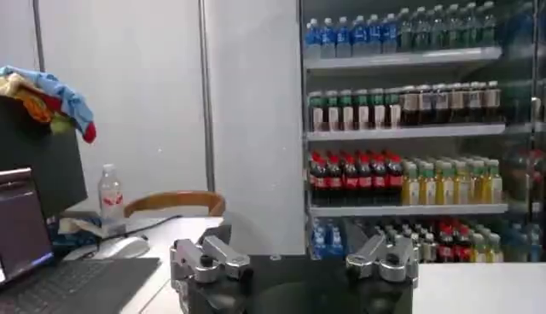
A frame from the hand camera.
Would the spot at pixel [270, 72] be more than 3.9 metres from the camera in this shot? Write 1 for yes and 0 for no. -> 0
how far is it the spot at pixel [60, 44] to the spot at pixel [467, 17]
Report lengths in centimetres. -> About 254.9 centimetres.
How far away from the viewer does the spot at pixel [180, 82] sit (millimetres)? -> About 1956 millimetres.
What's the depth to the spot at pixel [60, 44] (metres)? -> About 2.020 metres.
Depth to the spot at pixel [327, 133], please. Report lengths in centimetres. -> About 131.6 centimetres.
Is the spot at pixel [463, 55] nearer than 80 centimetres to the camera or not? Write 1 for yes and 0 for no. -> 0
